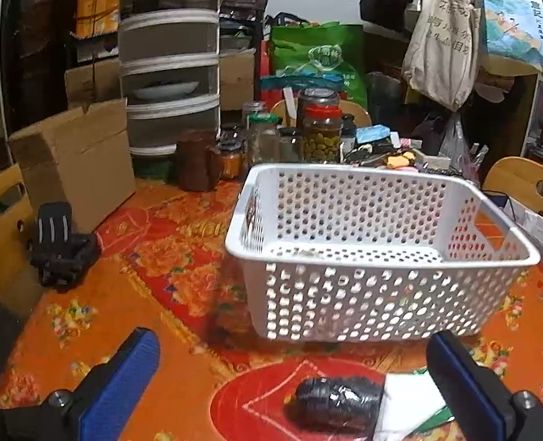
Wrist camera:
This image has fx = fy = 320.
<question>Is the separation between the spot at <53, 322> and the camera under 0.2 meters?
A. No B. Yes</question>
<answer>A. No</answer>
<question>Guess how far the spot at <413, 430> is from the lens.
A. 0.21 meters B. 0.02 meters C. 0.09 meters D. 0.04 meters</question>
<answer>A. 0.21 meters</answer>
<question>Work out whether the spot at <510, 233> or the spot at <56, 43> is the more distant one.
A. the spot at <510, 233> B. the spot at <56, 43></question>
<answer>B. the spot at <56, 43></answer>
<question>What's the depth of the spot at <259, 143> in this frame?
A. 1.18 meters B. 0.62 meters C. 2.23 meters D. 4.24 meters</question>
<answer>B. 0.62 meters</answer>
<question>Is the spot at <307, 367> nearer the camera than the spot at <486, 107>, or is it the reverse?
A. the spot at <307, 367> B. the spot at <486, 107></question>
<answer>A. the spot at <307, 367></answer>
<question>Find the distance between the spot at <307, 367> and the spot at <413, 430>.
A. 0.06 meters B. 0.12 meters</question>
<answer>B. 0.12 meters</answer>
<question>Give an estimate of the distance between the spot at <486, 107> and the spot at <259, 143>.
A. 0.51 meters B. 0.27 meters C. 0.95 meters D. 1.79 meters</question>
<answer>C. 0.95 meters</answer>
